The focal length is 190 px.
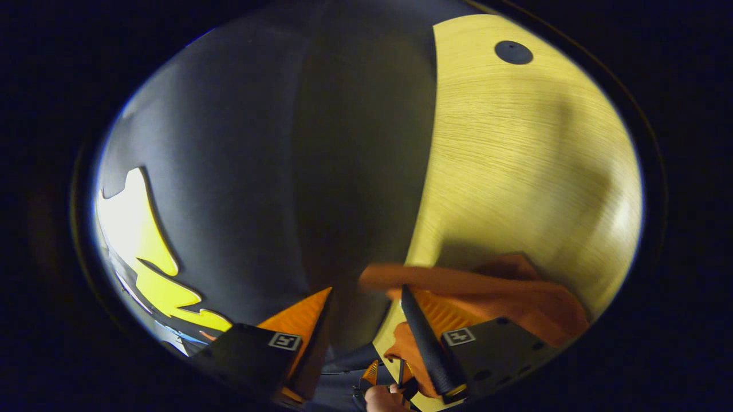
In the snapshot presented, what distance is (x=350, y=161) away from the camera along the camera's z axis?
21.6cm

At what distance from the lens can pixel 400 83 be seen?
198 mm

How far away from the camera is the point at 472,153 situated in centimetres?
21.7

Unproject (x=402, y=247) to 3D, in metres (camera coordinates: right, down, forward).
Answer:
(0.071, 0.083, 0.353)

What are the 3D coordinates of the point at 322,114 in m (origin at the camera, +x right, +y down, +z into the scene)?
(-0.049, -0.120, 0.173)

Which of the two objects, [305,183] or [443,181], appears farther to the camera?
[443,181]

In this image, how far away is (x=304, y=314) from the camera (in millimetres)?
103

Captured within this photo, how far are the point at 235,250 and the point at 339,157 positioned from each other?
0.186 meters

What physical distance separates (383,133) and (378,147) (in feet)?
0.077

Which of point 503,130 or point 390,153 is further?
point 390,153

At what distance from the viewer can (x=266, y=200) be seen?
0.182 m

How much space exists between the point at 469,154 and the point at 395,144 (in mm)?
108

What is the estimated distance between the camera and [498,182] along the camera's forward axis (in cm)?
18.3

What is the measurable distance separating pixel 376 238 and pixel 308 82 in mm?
273

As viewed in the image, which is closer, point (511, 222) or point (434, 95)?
point (511, 222)

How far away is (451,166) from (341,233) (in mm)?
206

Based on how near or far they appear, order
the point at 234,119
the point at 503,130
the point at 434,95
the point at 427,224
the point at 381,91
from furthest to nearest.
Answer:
the point at 427,224 → the point at 434,95 → the point at 381,91 → the point at 503,130 → the point at 234,119

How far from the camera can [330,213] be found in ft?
0.762

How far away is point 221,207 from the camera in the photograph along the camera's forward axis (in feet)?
0.511

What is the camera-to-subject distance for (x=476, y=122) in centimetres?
19.5

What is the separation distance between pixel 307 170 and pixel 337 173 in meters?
0.038

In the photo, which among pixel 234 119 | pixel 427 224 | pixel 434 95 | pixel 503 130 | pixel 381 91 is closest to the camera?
pixel 234 119

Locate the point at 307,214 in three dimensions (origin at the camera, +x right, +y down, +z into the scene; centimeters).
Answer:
(-7.2, 0.5, 21.5)
